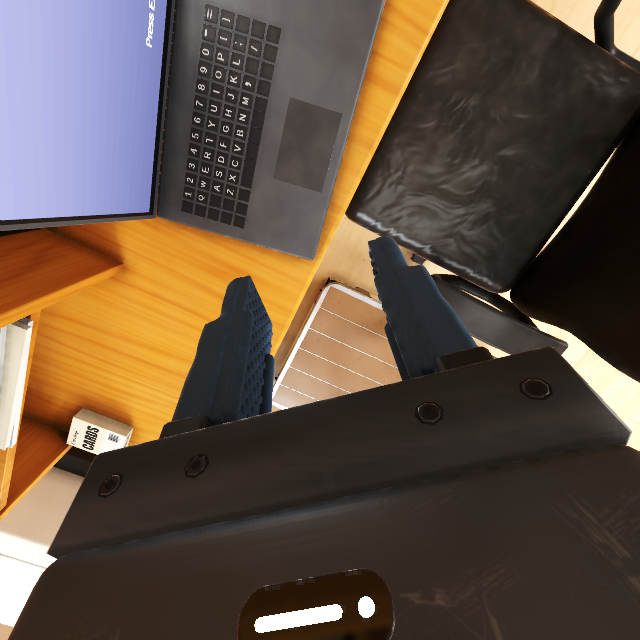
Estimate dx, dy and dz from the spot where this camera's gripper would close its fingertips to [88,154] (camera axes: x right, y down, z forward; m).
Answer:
(-0.241, -0.159, 0.214)

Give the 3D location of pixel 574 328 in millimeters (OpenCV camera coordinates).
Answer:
(450, 15, 618)

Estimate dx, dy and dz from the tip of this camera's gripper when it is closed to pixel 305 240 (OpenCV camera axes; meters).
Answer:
(-0.020, -0.102, 0.363)

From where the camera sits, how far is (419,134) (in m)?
0.697

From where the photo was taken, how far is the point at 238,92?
1.463 ft

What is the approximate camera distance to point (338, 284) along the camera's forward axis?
1213 mm

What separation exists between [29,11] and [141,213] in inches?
8.65

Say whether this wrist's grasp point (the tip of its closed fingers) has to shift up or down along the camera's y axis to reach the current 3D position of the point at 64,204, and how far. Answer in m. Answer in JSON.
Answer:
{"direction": "up", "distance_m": 0.104}

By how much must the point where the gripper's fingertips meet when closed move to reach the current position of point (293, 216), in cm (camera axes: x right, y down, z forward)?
(-3.7, -13.4, 35.1)

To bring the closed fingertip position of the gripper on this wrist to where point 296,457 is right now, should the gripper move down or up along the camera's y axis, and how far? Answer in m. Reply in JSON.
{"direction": "down", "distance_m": 0.039}

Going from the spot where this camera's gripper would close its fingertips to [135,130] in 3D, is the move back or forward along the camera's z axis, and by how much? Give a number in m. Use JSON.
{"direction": "forward", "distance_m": 0.261}

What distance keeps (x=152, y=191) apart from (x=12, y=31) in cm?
21.3

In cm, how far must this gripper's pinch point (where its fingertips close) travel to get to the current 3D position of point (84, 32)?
36.9

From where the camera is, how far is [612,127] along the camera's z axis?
0.683 metres

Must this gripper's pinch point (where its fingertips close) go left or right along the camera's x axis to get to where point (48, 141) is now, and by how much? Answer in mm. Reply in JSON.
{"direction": "left", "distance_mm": 250}

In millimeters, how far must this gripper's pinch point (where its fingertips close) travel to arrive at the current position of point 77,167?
353

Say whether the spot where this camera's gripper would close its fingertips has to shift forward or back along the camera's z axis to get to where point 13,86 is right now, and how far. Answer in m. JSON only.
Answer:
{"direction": "forward", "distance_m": 0.130}

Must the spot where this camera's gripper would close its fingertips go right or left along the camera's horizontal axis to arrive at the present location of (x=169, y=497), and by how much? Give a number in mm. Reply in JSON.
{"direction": "left", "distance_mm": 25}

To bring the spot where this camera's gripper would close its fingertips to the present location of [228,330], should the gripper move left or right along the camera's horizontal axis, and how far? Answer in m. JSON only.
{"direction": "left", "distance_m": 0.029}

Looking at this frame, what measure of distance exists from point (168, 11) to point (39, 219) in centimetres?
28.2
